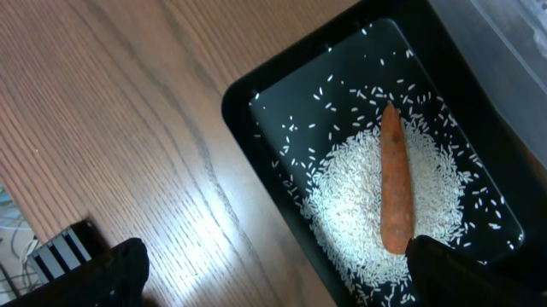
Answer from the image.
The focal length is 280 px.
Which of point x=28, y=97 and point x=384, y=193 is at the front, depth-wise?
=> point x=384, y=193
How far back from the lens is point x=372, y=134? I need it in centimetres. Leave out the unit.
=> 25.4
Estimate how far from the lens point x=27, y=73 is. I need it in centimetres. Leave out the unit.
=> 28.8
